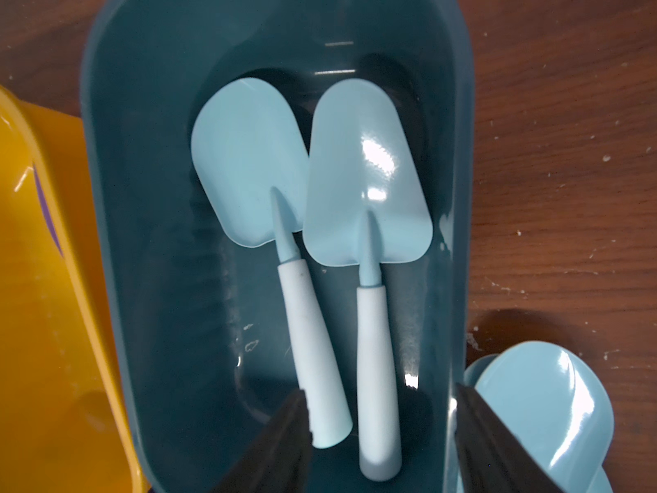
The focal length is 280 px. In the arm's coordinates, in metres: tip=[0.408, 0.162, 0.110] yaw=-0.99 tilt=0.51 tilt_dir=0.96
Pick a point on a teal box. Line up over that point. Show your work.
Teal box: at (106, 214)
Going straight down, the gripper lands at: (398, 335)
Offset right in the image ≈ -0.134 m
Offset up in the image ≈ 0.065 m
Image right, in the arm's axes = (cos(yaw), sin(yaw)) = (cos(-0.99), sin(-0.99)) = (0.549, -0.836)
Image up, in the arm's axes = (-sin(yaw), cos(yaw)) = (0.836, 0.549)
Move = offset right × image right + offset up × image up = -0.134 × (0.549, -0.836) + 0.065 × (0.836, 0.549) = (-0.019, 0.148) m
Goal = tip + move = (0.408, 0.162) + (-0.019, 0.148) = (0.389, 0.310) m
Distance to move = √((-0.019)² + 0.148²) = 0.149 m
Lined up to begin with (within 0.02 m)? 0.149 ≥ 0.02, so no
